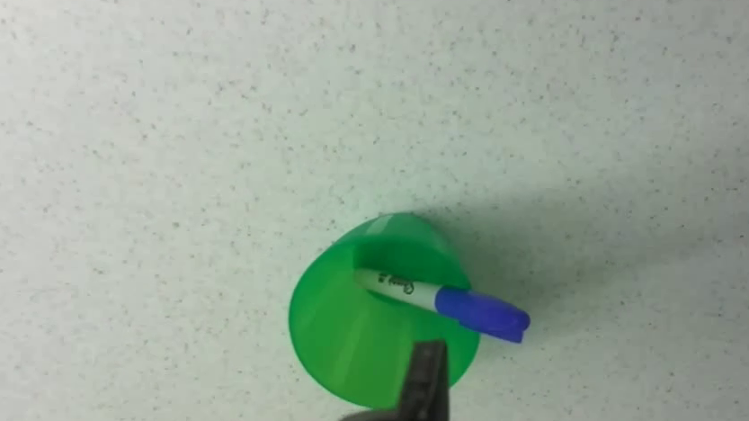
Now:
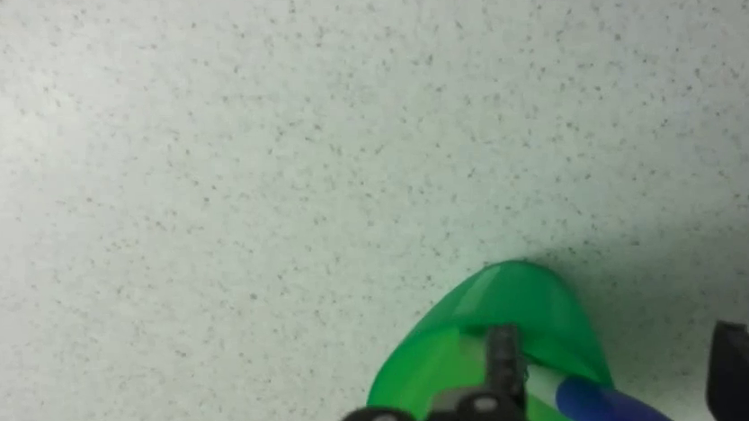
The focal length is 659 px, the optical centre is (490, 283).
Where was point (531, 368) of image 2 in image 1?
[416, 283]
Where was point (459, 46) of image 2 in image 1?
[376, 41]
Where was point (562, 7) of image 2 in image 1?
[457, 25]
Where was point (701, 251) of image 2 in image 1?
[542, 218]
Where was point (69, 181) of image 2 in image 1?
[12, 105]
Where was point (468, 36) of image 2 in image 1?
[384, 35]
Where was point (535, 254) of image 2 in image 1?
[419, 209]
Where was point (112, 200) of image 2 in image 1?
[53, 126]
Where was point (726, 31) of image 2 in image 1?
[569, 60]
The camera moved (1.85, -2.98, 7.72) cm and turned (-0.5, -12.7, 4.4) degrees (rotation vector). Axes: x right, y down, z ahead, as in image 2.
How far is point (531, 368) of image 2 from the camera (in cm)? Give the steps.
Match in image 1: (416, 283)
Lens distortion: small
Corrected for the turn = (416, 283) rotated by (0.5, 12.7, -4.4) degrees = (563, 277)
Disparity in y = 277 - 368 = -91 px
Pixels from centre = 277 - 283 = -6 px
Depth = (focal length × move down - pixels from centre × move ahead) / disparity = (659 × (-2.98) - (-6) × 7.72) / (-91) = (-1963.82 - (-46.32)) / (-91) = -1917.5 / (-91) = 21.1 cm
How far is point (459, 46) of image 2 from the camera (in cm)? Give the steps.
Match in image 1: (376, 41)
Lens distortion: small
Corrected for the turn = (376, 41) rotated by (0.5, 12.7, -4.4) degrees = (505, 42)
Disparity in x = 505 - 459 = 46 px
Pixels from centre = 505 - 490 = 15 px
Depth = (focal length × move right - pixels from centre × move ahead) / disparity = (659 × 1.85 - 15 × 7.72) / 46 = (1219.15 - 115.8) / 46 = 1103.35 / 46 = 24.0 cm
